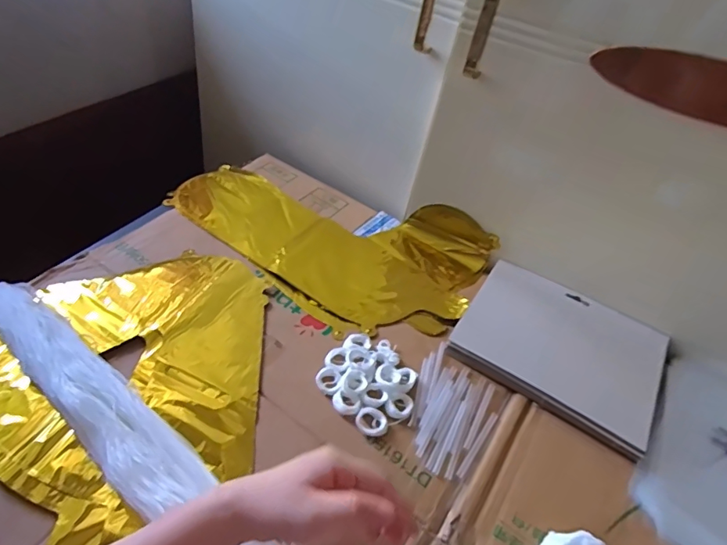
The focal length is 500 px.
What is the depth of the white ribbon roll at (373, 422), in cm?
46.1
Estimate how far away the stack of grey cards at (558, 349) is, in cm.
52.7
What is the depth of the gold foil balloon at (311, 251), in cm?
64.6
